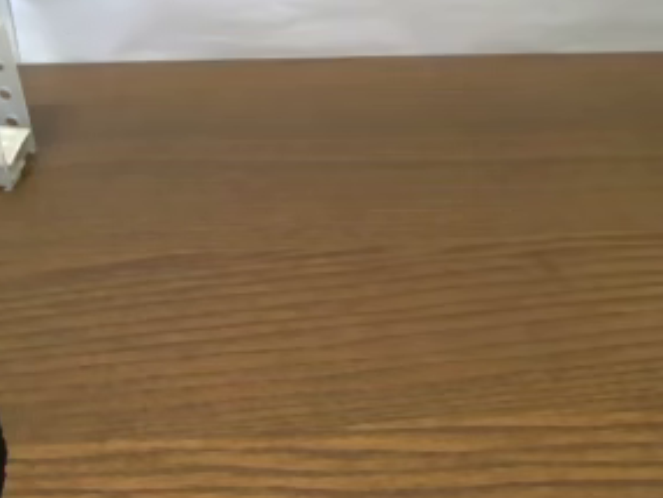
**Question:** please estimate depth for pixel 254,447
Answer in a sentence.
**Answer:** The depth is 30.9 cm.

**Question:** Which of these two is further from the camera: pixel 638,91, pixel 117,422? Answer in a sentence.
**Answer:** That would be pixel 638,91.

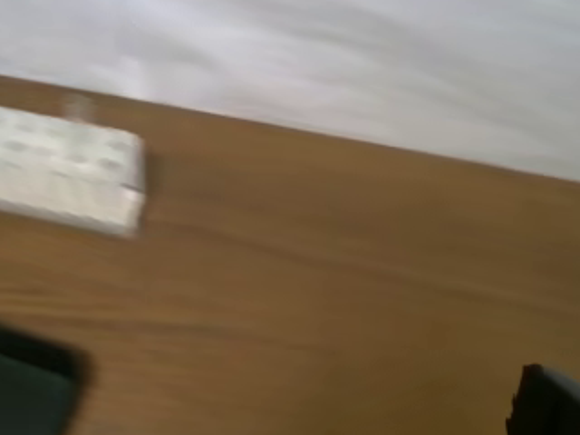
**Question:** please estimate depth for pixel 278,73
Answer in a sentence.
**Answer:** The depth is 62.2 cm.

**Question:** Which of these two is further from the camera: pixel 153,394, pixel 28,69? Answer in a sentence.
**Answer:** That would be pixel 28,69.

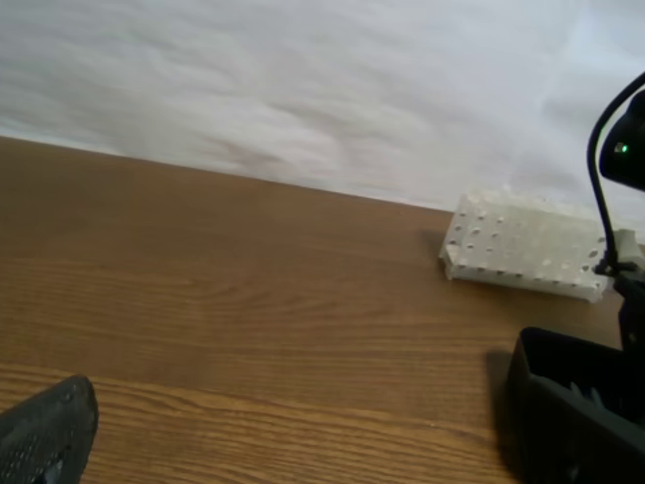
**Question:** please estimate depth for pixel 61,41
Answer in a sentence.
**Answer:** The depth is 54.8 cm.

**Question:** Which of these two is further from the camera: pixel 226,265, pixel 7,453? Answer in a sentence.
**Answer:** That would be pixel 226,265.

